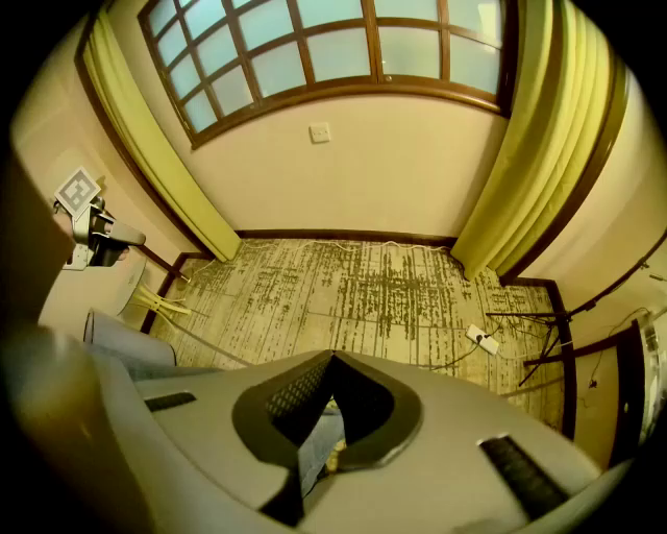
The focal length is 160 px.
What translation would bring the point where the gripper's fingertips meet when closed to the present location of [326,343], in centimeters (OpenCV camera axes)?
(-4.1, 39.2, 74.7)

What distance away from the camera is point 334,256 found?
1.167m

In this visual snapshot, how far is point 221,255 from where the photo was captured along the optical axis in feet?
4.064

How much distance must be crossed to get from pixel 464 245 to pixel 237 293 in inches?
65.88

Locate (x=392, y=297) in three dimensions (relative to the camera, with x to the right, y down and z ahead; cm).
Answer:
(36.2, 19.7, 94.9)

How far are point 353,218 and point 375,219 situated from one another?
0.147 metres

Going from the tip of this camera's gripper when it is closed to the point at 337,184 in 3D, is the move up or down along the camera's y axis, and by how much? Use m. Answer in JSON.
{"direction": "up", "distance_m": 0.530}

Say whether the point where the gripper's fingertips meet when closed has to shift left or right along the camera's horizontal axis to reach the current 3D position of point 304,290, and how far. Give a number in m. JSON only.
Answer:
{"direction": "left", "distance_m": 0.197}

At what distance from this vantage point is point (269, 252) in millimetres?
1270

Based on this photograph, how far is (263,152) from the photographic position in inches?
28.80

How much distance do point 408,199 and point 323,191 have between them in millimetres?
506

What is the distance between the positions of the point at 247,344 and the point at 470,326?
4.686 feet

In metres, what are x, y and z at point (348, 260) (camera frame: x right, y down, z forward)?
(0.099, -0.047, 1.133)

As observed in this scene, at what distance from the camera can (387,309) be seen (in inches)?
36.09

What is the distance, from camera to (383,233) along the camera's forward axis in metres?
1.101

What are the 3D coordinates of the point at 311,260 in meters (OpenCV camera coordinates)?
(-0.180, -0.048, 1.173)

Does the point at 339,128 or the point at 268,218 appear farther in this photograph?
the point at 268,218

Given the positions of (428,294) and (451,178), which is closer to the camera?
(451,178)

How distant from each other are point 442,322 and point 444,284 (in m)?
0.268

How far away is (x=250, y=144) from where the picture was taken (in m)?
0.690

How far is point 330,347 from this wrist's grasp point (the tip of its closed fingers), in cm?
84.1

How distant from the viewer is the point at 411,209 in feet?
2.871

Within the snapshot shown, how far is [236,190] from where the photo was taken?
979 millimetres

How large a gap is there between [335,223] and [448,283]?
35.45 inches
